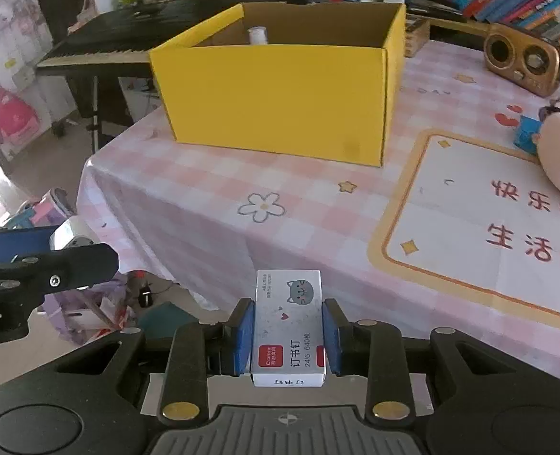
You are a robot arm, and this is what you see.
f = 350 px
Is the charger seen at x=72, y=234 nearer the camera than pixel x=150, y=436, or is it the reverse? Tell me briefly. Pixel x=150, y=436, I think.
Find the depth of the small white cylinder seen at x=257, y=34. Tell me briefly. 30.9 cm, roughly.
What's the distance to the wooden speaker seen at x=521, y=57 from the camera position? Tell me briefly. Somewhere near 40.5 cm.
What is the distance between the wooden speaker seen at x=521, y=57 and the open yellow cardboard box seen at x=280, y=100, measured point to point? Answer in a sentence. The distance is about 40.4 cm.
